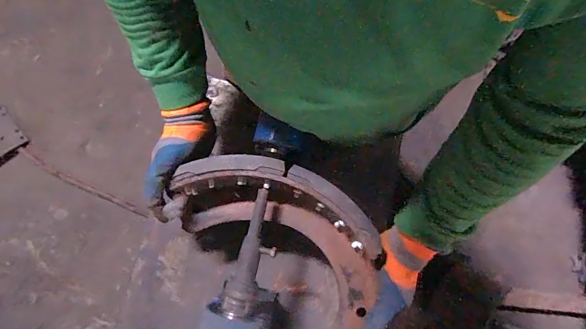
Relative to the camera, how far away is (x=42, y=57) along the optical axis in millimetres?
1384

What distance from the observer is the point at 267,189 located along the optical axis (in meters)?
0.467

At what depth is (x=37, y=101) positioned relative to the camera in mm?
1350

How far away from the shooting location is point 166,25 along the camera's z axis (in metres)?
0.400

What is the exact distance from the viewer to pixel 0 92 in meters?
1.331

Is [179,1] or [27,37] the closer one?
[179,1]

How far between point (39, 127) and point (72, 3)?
0.529 m

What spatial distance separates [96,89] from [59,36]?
266mm

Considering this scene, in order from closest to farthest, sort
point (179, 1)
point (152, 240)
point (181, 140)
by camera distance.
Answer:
point (179, 1), point (181, 140), point (152, 240)

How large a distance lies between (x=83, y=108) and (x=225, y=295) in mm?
1209

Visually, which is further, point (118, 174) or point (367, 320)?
point (118, 174)

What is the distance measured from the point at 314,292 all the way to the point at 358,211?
0.229 m

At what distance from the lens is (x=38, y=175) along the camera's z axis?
133.5 centimetres

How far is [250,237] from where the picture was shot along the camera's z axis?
18.06 inches

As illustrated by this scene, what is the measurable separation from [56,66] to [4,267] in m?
0.752

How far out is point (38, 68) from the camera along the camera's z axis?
4.523 ft

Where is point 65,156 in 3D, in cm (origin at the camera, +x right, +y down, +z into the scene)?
(-83.5, -3.1, 132.0)

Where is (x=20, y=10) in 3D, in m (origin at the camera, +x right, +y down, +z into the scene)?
(-1.076, -0.611, 1.385)

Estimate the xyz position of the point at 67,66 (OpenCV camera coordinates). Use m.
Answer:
(-0.882, -0.386, 1.384)

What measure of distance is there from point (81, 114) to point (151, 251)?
0.968m

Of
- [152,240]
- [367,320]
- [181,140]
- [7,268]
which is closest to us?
[181,140]

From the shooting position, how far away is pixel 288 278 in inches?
24.27
